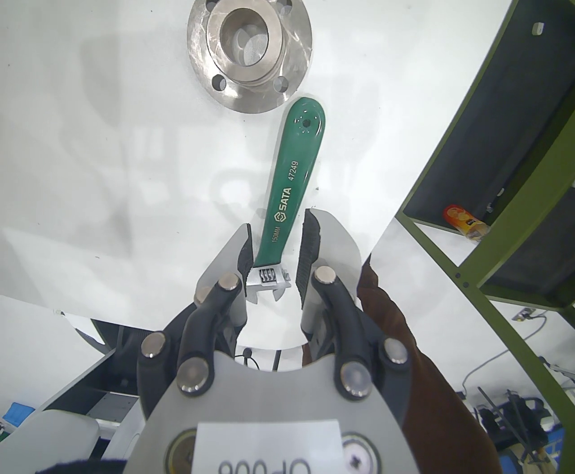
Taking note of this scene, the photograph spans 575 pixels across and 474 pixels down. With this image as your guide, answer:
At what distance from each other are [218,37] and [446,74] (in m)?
0.111

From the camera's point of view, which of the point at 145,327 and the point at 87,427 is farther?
the point at 87,427

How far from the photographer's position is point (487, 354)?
1508 millimetres

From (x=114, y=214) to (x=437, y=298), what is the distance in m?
1.445

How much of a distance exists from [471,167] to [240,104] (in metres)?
0.813

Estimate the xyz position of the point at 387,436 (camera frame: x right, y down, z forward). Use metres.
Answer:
(0.029, 0.053, 0.051)

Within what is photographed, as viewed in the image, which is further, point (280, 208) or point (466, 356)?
point (466, 356)

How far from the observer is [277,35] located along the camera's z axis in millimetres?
85

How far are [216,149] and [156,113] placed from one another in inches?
1.44

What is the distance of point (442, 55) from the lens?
0.095 m

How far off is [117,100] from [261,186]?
91 millimetres

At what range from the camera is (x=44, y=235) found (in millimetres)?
166

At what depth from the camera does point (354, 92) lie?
4.20 inches

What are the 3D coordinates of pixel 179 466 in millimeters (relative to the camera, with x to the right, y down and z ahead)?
(-24, 59, 49)

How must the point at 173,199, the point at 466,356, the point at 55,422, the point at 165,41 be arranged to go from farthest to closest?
the point at 466,356, the point at 55,422, the point at 173,199, the point at 165,41

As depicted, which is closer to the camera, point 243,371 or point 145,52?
point 243,371

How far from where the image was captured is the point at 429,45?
0.093 meters

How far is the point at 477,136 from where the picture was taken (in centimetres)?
56.7

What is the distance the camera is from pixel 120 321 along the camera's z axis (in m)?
0.227

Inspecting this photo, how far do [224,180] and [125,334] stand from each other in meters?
0.752

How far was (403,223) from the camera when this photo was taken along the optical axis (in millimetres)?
629

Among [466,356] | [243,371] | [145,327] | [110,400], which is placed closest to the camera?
[243,371]

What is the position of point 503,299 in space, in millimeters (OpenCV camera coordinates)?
(489, 147, 421)
